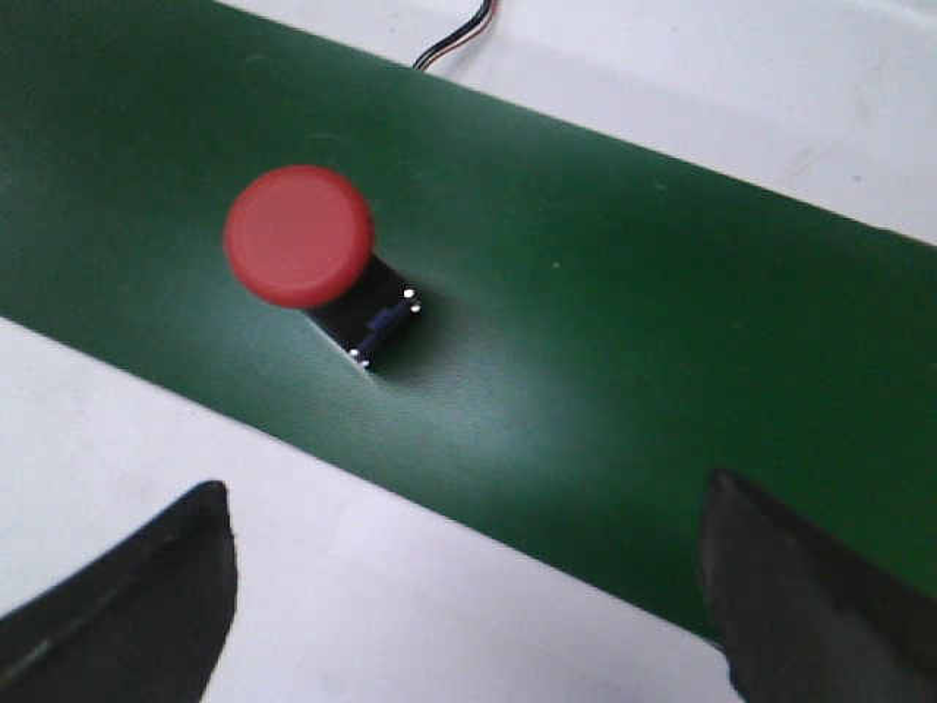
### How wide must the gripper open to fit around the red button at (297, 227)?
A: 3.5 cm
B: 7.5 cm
A

